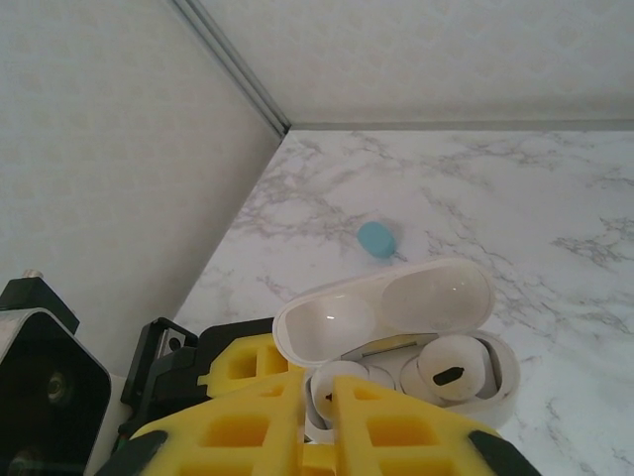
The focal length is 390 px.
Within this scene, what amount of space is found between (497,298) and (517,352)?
0.064 metres

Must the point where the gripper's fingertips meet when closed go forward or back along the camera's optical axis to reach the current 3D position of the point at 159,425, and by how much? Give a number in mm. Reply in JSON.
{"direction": "back", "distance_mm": 27}

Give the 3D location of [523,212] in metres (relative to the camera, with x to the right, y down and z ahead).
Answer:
(0.257, -0.035, 0.485)

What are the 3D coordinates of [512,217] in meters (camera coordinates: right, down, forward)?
(0.245, -0.029, 0.489)

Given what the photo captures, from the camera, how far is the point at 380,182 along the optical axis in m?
0.634

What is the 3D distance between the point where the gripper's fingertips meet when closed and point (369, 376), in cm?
1.6

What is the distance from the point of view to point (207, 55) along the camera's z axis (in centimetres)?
74.2

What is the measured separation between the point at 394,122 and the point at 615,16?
0.341 meters

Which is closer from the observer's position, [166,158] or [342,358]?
[342,358]

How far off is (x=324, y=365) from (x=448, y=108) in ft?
1.999

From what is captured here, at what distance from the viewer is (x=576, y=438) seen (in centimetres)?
35.0

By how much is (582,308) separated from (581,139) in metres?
0.231

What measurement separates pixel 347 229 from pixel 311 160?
20.3cm

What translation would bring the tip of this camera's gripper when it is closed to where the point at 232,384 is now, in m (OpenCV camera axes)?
(-0.026, 0.008, 0.026)

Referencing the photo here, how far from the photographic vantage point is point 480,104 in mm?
584

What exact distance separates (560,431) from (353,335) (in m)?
0.363

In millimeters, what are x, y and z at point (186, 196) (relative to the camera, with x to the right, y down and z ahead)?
(-256, -87, 765)

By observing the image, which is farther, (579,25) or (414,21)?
(414,21)

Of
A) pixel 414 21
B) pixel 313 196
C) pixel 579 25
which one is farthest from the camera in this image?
pixel 313 196

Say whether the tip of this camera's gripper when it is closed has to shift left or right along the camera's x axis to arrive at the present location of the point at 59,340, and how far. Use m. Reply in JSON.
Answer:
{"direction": "left", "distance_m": 0.065}

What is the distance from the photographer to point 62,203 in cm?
60.0

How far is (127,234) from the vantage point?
0.689 metres

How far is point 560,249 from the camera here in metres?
0.440

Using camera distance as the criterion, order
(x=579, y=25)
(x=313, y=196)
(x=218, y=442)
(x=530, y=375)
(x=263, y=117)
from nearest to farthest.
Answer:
(x=218, y=442) < (x=530, y=375) < (x=579, y=25) < (x=313, y=196) < (x=263, y=117)

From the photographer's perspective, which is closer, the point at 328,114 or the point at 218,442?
the point at 218,442

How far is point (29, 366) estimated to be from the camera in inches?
3.48

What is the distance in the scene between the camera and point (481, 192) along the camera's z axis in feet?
1.739
